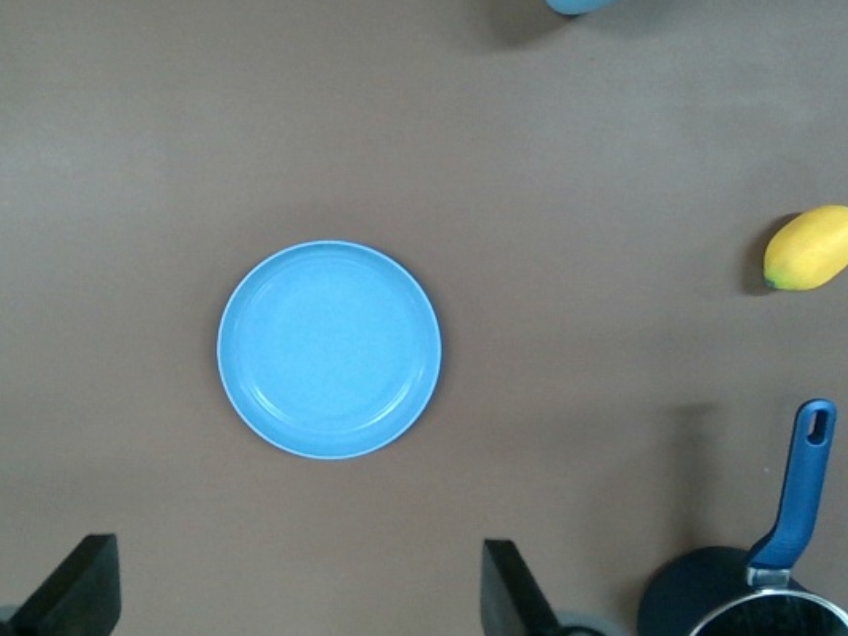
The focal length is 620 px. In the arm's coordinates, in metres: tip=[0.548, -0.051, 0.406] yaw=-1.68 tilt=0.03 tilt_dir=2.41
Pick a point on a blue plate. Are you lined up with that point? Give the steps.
Blue plate: pixel (330, 349)
Spot straight below the gripper: (339, 332)
Gap right in the image: about -0.008 m
Gap up in the image: about -0.016 m
Image right, in the arm's axes = (cos(yaw), sin(yaw)) = (cos(-1.68), sin(-1.68)) = (-0.109, -0.994)
Image up, in the arm's axes = (-sin(yaw), cos(yaw)) = (0.994, -0.109)
Move = gap right * image right + gap up * image up = -0.008 * (-0.109, -0.994) + (-0.016) * (0.994, -0.109) = (-0.015, 0.010) m
Goal = tip + move = (0.548, -0.051) + (-0.015, 0.010) = (0.533, -0.041) m
Distance to move = sqrt((-0.015)^2 + 0.010^2) = 0.018 m
Lined up (within 0.02 m)? 0.018 < 0.02, so yes
